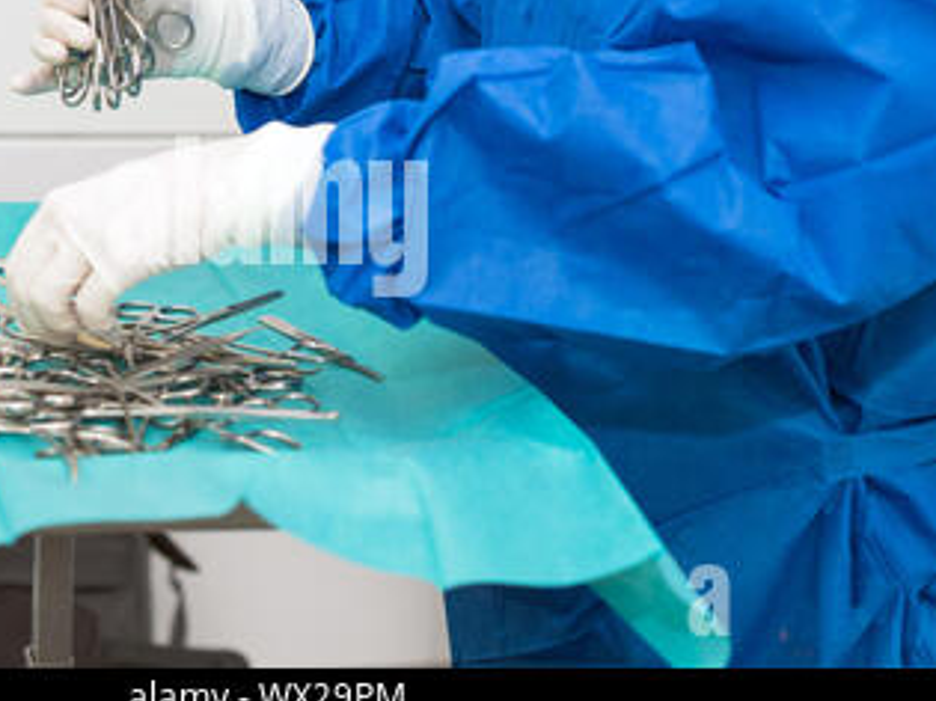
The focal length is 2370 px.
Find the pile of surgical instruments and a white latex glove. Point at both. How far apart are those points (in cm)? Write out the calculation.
Pile of surgical instruments: pixel (108, 375), depth: about 136.7 cm
White latex glove: pixel (158, 224), depth: about 133.3 cm
Offset across the image: about 9.2 cm
Depth offset = 136.7 - 133.3 = 3.4 cm
Total distance = sqrt(offset across the image^2 + depth offset^2) = sqrt(9.2^2 + 3.4^2) = 9.8 cm
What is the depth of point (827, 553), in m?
1.436
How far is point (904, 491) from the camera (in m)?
1.429
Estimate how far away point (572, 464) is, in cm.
124.1
